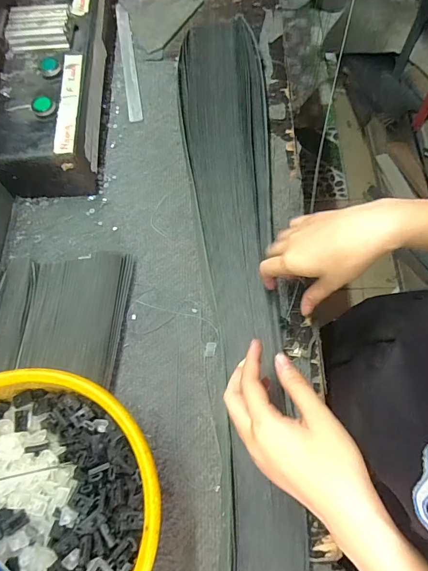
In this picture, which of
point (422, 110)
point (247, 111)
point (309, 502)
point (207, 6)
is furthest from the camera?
point (422, 110)

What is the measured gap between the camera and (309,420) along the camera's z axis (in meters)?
0.278

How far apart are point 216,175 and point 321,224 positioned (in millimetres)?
204

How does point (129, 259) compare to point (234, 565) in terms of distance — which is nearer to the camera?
point (234, 565)

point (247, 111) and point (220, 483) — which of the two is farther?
point (247, 111)

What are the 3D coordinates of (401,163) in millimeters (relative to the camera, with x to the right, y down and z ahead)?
(732, -475, 1505)

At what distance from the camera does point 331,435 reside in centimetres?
27.0

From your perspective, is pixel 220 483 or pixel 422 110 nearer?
pixel 220 483

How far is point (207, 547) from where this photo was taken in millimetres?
360

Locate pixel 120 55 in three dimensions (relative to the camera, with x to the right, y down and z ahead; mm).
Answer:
(-162, -395, 657)

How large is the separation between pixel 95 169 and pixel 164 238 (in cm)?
14.5

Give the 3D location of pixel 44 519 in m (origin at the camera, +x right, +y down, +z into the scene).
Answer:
(-0.151, 0.208, 0.323)

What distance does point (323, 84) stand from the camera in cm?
214.8

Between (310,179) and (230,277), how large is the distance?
150.6cm

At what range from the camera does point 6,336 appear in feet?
1.397

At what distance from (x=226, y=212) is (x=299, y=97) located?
2.010 meters

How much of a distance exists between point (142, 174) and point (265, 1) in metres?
0.438

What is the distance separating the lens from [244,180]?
51.3 cm

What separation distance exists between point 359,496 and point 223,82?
0.584m

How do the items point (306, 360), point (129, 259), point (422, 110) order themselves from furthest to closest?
point (422, 110) > point (129, 259) > point (306, 360)

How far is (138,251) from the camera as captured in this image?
0.497 meters

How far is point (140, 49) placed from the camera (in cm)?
66.5

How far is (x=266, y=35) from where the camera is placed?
2.214 ft
